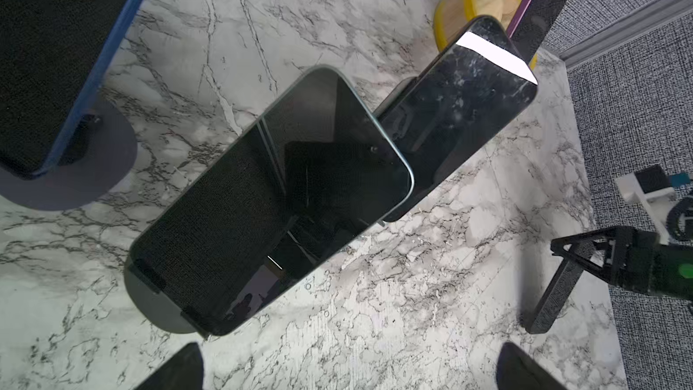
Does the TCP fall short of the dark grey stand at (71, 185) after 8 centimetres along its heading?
yes

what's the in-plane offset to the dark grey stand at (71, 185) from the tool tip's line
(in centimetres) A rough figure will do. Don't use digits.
eighteen centimetres left, zero centimetres up

